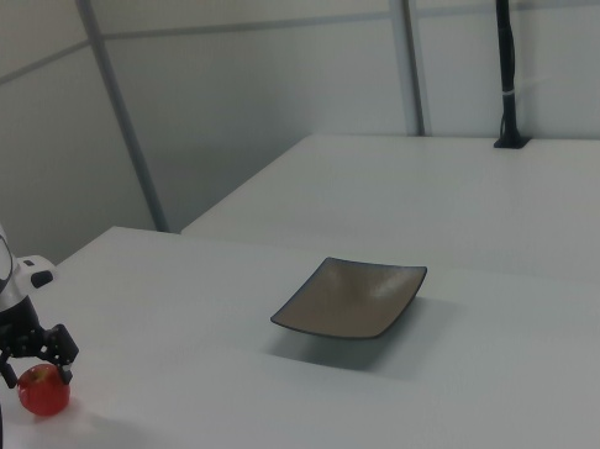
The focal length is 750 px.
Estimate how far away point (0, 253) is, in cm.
100.3
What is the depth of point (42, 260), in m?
1.138
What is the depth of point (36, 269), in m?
1.111
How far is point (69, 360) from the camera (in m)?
1.171
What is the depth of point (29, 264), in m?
1.121
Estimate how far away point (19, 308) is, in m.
1.108
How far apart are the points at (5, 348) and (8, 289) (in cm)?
12.1
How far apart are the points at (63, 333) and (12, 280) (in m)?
0.121
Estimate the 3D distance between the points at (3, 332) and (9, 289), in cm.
7.4
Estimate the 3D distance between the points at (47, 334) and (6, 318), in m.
0.070
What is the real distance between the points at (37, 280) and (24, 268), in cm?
2.6
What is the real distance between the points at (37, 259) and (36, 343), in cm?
12.9
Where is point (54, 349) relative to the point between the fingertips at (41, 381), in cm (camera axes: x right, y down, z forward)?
3.5, -5.4, -3.2
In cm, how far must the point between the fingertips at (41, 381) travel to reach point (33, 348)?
8.6
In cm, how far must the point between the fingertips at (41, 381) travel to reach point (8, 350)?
8.7
